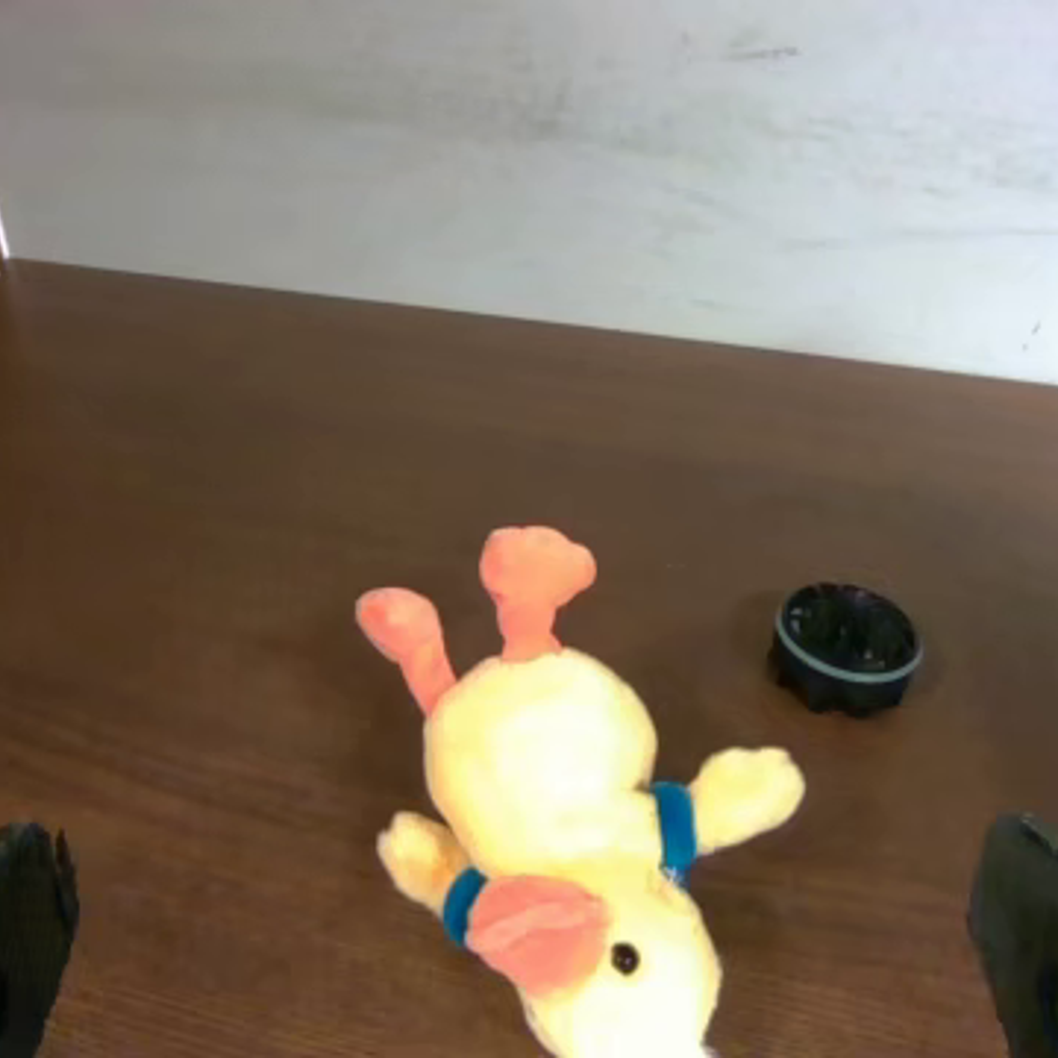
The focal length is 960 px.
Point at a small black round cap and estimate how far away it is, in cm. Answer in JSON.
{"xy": [850, 650], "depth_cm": 35.2}
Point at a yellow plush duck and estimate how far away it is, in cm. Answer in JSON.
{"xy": [548, 877], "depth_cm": 22.7}
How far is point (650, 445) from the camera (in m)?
0.504
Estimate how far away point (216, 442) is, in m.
0.493
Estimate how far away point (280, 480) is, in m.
0.463
